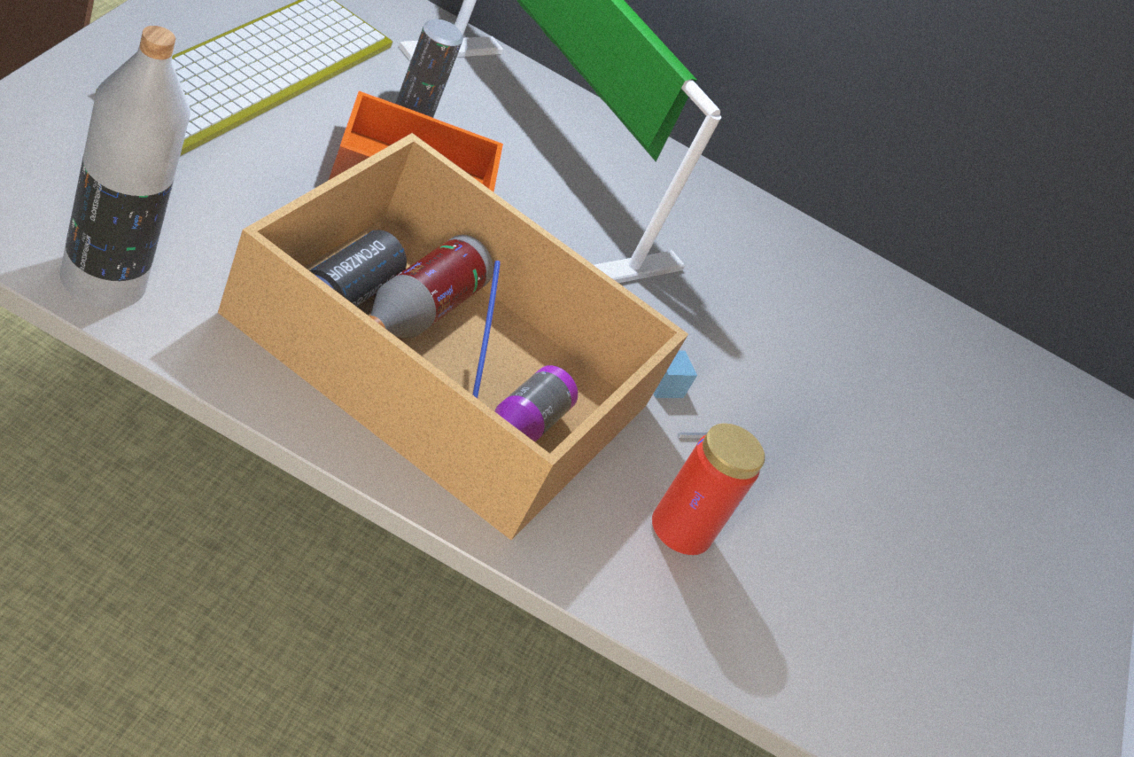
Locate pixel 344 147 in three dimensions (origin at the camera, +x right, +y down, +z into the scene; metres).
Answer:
(-0.264, -0.274, 1.806)

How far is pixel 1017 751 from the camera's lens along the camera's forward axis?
1.610 metres

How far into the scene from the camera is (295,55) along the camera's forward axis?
1.977 metres

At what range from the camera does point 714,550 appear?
1.652 metres

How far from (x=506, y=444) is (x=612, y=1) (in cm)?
65.2

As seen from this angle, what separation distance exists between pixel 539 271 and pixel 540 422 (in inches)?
8.53

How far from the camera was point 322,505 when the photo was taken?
2.600 meters

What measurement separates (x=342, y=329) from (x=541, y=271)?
0.300 meters

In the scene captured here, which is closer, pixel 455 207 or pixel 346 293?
pixel 346 293

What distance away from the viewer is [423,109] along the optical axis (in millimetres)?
1975

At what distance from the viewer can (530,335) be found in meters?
1.781

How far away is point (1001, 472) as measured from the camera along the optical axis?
194.0 centimetres

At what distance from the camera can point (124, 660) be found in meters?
2.257

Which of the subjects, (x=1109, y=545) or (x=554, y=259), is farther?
(x=1109, y=545)

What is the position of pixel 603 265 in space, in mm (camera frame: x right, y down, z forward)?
(46, -142, 1913)

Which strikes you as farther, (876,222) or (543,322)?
(876,222)

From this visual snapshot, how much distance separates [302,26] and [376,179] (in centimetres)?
40.3
